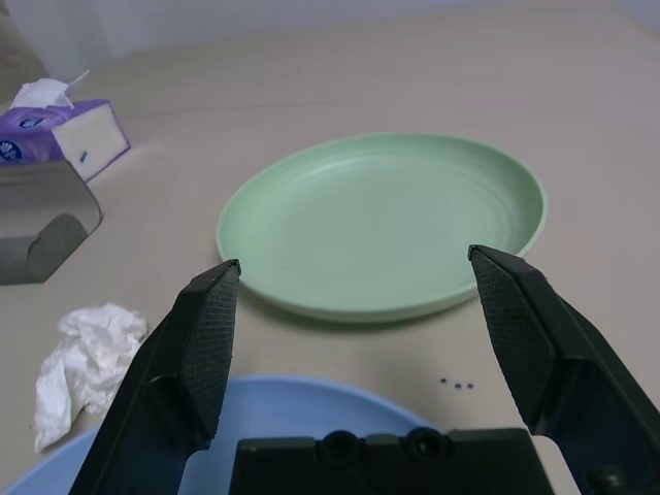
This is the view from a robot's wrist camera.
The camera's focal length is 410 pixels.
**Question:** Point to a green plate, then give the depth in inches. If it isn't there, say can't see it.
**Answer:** (386, 221), 10 inches

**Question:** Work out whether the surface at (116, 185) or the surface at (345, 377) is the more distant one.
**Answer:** surface at (116, 185)

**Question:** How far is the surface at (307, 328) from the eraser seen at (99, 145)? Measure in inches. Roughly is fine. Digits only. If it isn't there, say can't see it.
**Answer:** can't see it

